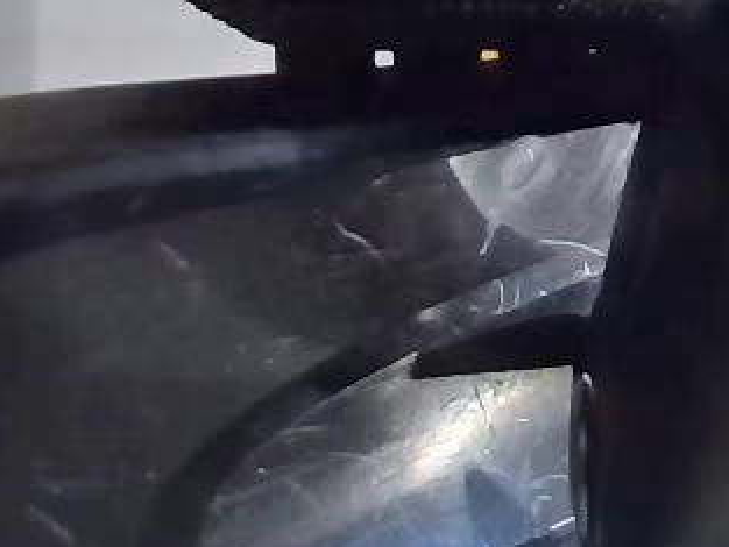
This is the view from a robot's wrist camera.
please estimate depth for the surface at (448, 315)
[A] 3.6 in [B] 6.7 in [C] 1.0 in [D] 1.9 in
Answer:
A
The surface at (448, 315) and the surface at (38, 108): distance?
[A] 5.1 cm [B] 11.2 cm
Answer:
A
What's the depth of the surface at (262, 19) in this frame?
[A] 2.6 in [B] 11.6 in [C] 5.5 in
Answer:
A
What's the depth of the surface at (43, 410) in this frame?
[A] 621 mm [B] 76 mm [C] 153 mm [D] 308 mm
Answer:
B
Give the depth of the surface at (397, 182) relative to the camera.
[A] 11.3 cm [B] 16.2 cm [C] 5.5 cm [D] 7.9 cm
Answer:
D
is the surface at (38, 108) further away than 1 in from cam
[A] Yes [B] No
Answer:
A
